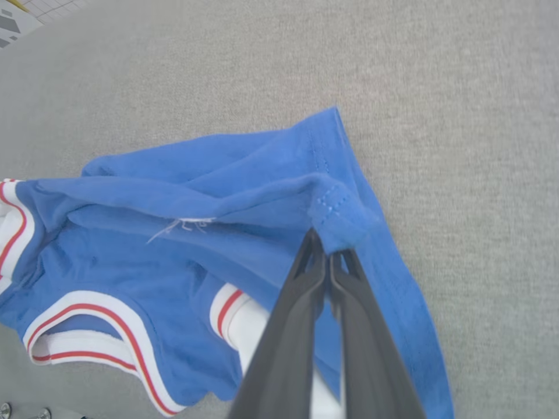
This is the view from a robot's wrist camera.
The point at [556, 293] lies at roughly 12.6 centimeters from the camera.
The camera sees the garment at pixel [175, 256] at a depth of 21.4 centimeters.
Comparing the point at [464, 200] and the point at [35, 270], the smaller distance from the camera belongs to the point at [464, 200].
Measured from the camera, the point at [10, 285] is 27.5 centimeters away.
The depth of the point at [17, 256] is 26.3 centimeters.
